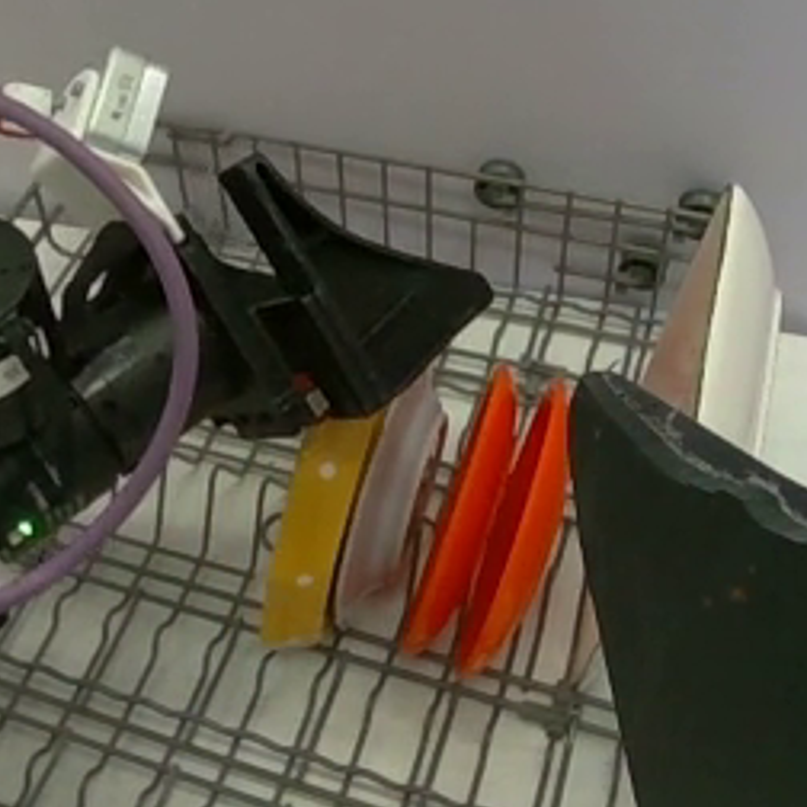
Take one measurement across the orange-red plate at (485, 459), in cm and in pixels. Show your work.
Actual span ~ 12.8 cm
Edge pixels: (425, 647), (512, 379)
Span in pixels = sqrt((512 - 425)**2 + (647 - 379)**2) = 282 px
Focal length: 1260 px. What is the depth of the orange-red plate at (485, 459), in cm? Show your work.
Distance from the camera = focal length * actual span / span in pixels = 1260 * 12.8 / 282 = 57.2 cm
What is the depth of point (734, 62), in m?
0.671
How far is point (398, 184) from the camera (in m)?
0.796
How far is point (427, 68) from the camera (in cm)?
73.6
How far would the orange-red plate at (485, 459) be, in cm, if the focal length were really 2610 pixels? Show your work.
Distance from the camera = focal length * actual span / span in pixels = 2610 * 12.8 / 282 = 118.5 cm
